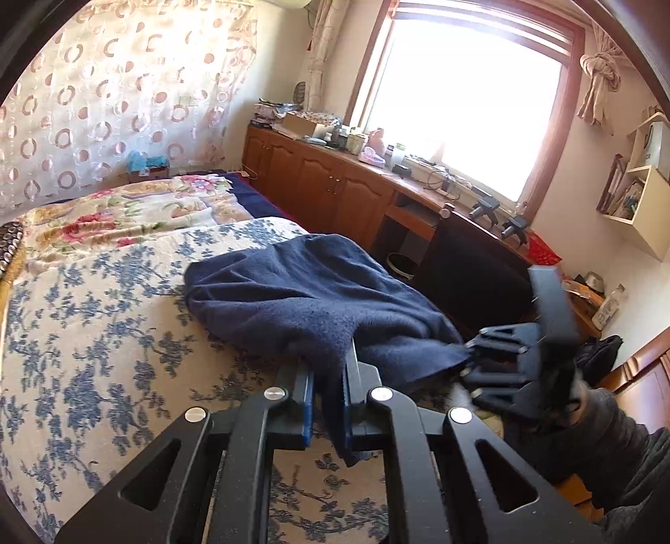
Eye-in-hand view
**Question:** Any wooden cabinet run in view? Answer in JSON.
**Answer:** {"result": true}

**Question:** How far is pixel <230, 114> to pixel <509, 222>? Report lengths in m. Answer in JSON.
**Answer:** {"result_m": 2.079}

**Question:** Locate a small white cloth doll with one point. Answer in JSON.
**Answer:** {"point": null}

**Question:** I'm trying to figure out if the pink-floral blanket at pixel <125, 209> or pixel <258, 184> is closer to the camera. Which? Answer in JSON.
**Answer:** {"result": "pink-floral blanket at pixel <125, 209>"}

